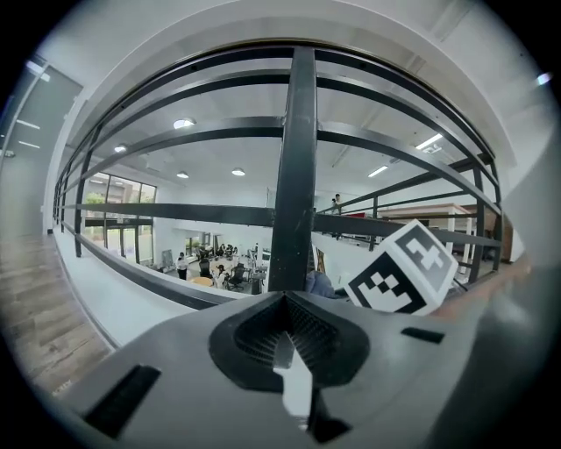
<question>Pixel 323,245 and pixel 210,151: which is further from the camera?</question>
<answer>Pixel 210,151 is more distant.</answer>
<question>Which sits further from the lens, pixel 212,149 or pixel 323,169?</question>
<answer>The farther one is pixel 323,169.</answer>
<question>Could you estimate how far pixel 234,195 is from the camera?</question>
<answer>6.75 metres from the camera.</answer>
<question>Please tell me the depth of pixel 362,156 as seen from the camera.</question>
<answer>Pixel 362,156 sits about 4.81 metres away.</answer>
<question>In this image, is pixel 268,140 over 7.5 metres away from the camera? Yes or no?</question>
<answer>No.</answer>
